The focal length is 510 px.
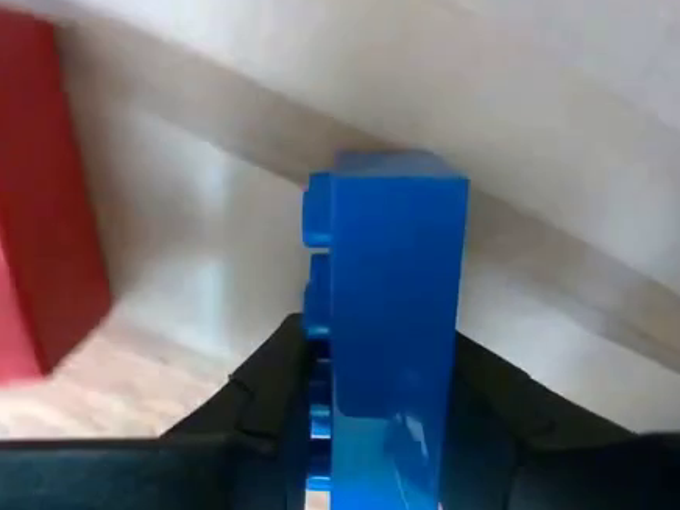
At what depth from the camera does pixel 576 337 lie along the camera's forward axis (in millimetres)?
119

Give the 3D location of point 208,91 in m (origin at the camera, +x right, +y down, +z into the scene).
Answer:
(-0.026, -0.032, 0.096)

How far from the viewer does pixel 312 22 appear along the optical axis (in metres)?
0.093

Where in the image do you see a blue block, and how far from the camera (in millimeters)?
[387,326], 78 millimeters

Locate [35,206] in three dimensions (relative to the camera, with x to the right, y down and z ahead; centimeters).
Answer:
(-5.1, -0.8, 8.2)

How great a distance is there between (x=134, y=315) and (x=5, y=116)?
50mm

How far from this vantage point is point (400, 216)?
0.073 m

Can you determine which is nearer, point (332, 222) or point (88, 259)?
point (332, 222)

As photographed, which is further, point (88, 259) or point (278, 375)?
point (88, 259)

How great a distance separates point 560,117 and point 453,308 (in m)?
0.051

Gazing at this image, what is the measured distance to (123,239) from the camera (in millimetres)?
104

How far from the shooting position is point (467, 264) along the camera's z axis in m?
0.112

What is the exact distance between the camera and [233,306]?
0.111m

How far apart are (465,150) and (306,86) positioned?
1.35 inches

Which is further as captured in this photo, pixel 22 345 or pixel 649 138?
pixel 649 138

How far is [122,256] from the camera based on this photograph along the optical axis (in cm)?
10.6

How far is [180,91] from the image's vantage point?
96 mm

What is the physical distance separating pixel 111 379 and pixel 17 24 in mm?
76
